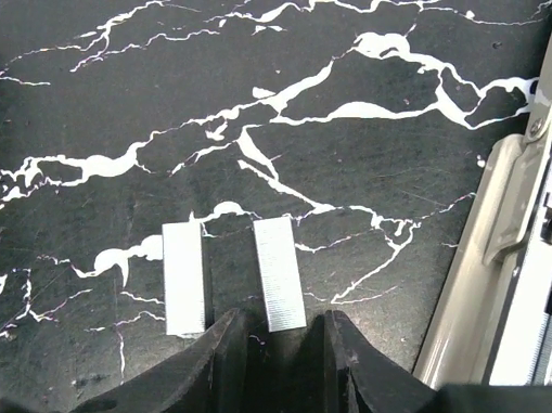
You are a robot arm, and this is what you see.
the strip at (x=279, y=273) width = 0.013 m
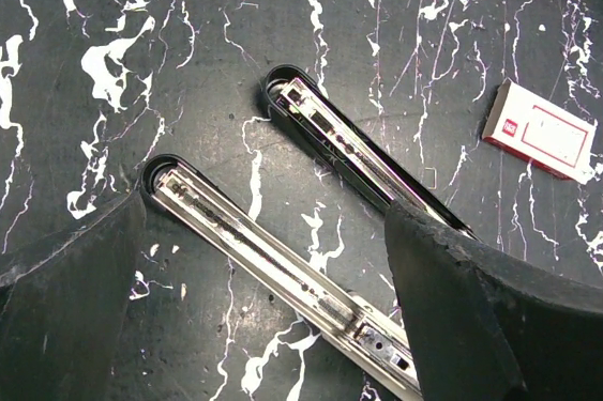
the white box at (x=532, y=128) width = 0.040 m
